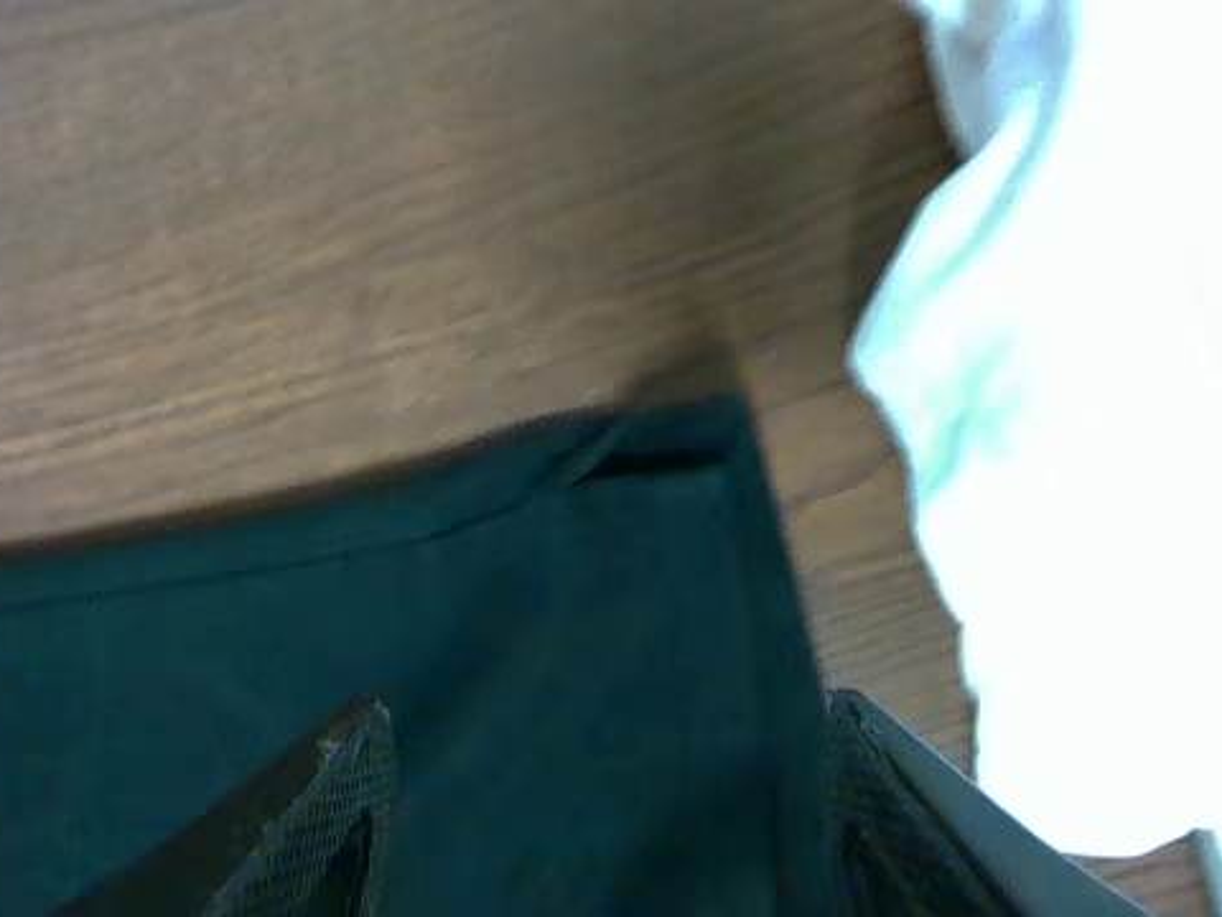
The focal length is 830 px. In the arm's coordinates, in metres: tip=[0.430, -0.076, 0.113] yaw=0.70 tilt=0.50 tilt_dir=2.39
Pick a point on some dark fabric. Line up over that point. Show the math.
Dark fabric: at (543, 589)
Going straight down, the gripper lands at: (637, 619)
Offset right in the image ≈ -0.024 m
Offset up in the image ≈ 0.007 m
Image right, in the arm's axes = (cos(yaw), sin(yaw)) = (cos(0.70), sin(0.70)) = (0.765, 0.644)
Image up, in the arm's axes = (-sin(yaw), cos(yaw)) = (-0.644, 0.765)
Move = offset right × image right + offset up × image up = -0.024 × (0.765, 0.644) + 0.007 × (-0.644, 0.765) = (-0.023, -0.010) m
Goal = tip + move = (0.430, -0.076) + (-0.023, -0.010) = (0.407, -0.086) m
Distance to move = √((-0.023)² + (-0.010)²) = 0.025 m
Lined up to begin with (within 0.02 m)? 0.025 ≥ 0.02, so no
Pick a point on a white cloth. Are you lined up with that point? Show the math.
White cloth: at (1141, 342)
Going straight down, the gripper lands at: (637, 619)
Offset right in the image ≈ 0.109 m
Offset up in the image ≈ 0.065 m
Image right, in the arm's axes = (cos(yaw), sin(yaw)) = (cos(0.70), sin(0.70)) = (0.765, 0.644)
Image up, in the arm's axes = (-sin(yaw), cos(yaw)) = (-0.644, 0.765)
Move = offset right × image right + offset up × image up = 0.109 × (0.765, 0.644) + 0.065 × (-0.644, 0.765) = (0.042, 0.120) m
Goal = tip + move = (0.430, -0.076) + (0.042, 0.120) = (0.472, 0.044) m
Distance to move = √(0.042² + 0.120²) = 0.127 m
Lined up (within 0.02 m)? 0.127 ≥ 0.02, so no
